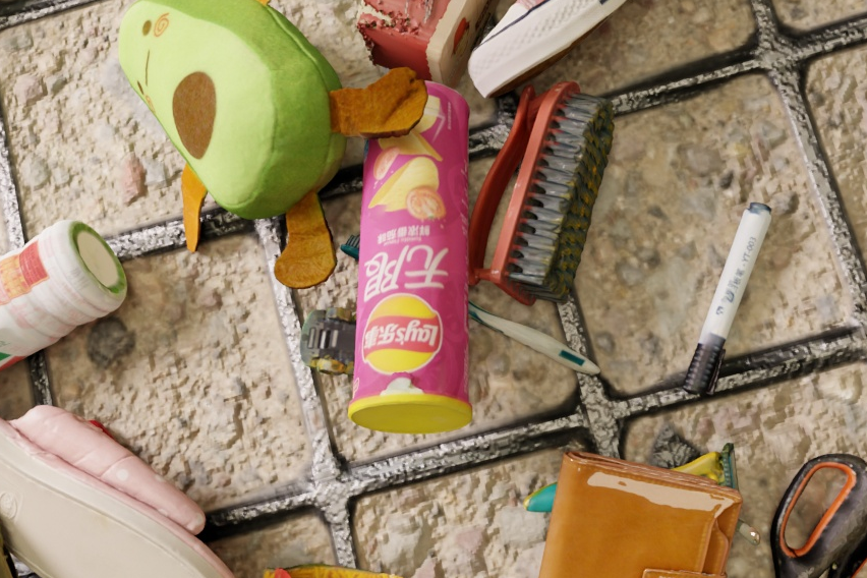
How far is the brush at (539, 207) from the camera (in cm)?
59.9
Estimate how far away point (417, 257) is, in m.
0.536
